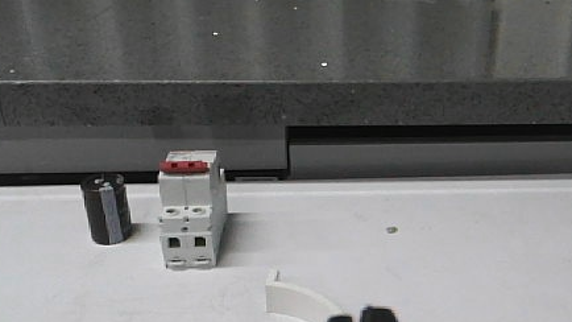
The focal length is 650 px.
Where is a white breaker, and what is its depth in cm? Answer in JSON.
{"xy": [191, 177], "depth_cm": 43.7}
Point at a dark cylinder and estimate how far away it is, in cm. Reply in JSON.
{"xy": [103, 190], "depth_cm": 46.6}
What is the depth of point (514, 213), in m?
0.53
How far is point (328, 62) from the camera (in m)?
0.57
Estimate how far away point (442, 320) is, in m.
0.41
